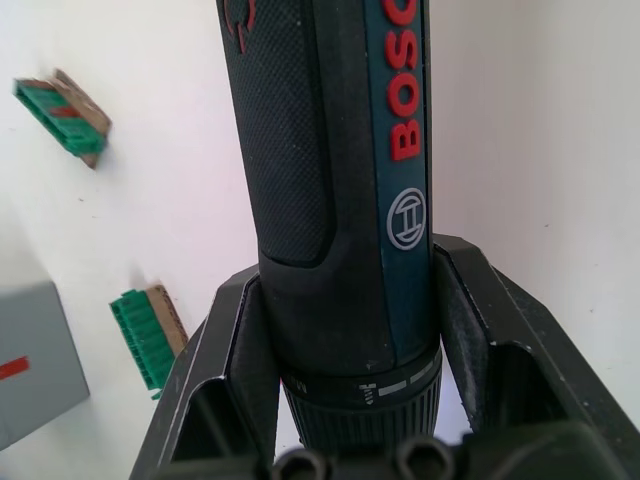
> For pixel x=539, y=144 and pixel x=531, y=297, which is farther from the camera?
I'd go with pixel x=539, y=144.
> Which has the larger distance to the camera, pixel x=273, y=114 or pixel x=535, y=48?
pixel x=535, y=48
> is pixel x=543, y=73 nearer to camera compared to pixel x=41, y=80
Yes
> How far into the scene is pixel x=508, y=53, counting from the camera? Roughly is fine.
I'd estimate 93 millimetres.
